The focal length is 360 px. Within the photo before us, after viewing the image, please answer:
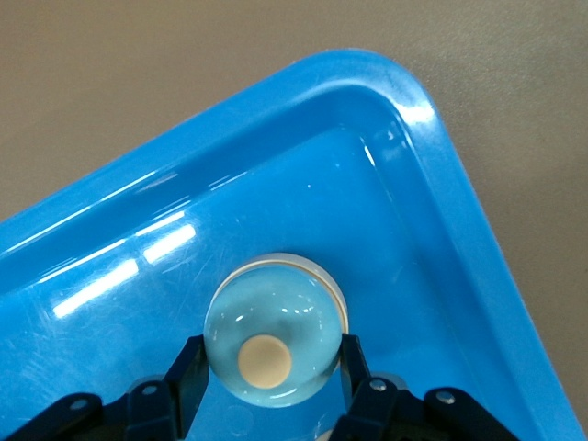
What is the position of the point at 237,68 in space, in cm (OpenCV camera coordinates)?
(-2.7, -7.1, 16.4)

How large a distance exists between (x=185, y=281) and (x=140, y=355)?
4.7cm

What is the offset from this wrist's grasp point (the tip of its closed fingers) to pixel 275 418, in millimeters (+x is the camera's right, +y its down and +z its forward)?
(0, 39, 13)

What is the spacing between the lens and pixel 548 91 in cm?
15.2

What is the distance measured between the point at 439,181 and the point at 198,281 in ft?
0.387

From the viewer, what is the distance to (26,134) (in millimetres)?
178

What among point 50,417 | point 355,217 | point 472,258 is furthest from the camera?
point 355,217

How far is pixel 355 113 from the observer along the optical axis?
5.67 inches

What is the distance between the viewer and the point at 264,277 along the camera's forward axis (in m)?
0.142

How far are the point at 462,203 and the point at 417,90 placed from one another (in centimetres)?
4.4

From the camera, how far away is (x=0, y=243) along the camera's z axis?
14.1 cm

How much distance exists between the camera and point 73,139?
0.175 meters

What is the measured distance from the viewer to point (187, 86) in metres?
0.167

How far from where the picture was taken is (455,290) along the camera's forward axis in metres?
0.147

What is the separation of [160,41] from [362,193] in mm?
119

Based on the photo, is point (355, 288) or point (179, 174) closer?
point (179, 174)

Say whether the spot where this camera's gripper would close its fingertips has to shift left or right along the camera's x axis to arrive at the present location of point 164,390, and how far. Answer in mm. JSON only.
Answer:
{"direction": "left", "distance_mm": 31}

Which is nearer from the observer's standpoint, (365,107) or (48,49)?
(365,107)

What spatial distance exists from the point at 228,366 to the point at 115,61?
0.491 ft

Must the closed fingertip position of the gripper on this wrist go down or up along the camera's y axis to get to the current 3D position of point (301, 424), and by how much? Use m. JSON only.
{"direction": "down", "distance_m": 0.041}

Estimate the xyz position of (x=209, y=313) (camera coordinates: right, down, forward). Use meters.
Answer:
(-0.035, 0.037, 0.144)

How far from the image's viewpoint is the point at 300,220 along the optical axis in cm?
16.6

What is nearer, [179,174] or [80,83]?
[179,174]

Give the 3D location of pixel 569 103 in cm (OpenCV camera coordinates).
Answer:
(11.8, -5.1, 15.2)

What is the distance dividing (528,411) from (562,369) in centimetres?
4.4

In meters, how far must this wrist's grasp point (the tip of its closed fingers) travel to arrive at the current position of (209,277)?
0.046

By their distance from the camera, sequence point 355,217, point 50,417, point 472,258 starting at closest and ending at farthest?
point 50,417
point 472,258
point 355,217
